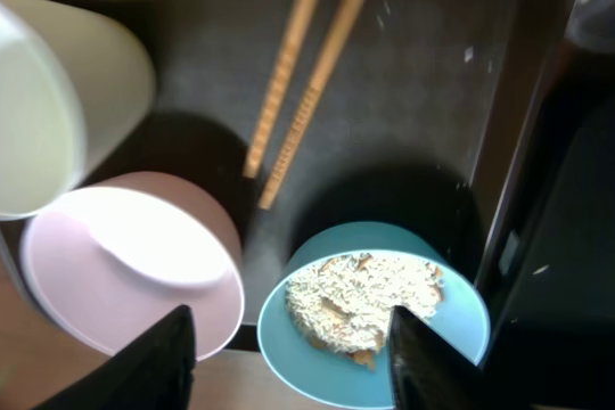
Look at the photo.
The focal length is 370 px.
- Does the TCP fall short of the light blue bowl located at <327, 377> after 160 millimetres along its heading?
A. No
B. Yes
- A
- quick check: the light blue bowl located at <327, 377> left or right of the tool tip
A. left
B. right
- B
